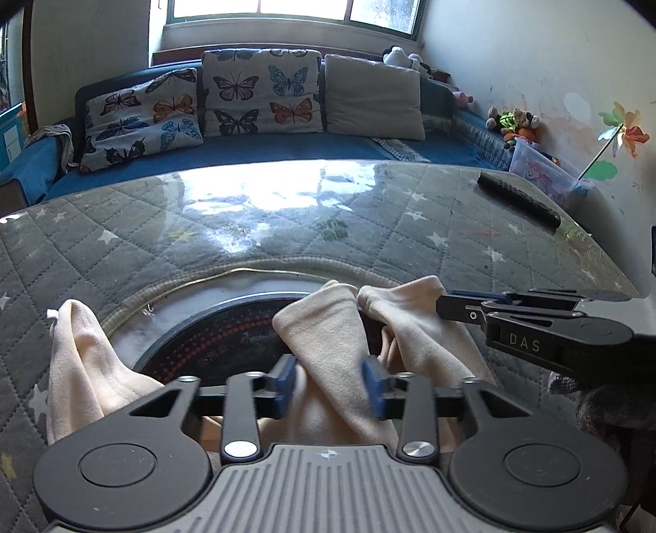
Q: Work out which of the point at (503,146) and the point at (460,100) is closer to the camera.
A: It looks like the point at (503,146) is nearer.
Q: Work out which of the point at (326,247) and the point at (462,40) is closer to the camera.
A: It looks like the point at (326,247) is nearer.
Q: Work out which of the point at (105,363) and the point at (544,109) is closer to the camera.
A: It looks like the point at (105,363) is nearer.
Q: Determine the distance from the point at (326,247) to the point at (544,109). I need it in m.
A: Looks like 1.88 m.
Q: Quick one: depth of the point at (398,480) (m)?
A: Somewhere near 0.05 m.
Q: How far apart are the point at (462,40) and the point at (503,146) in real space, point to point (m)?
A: 1.11 m or so.
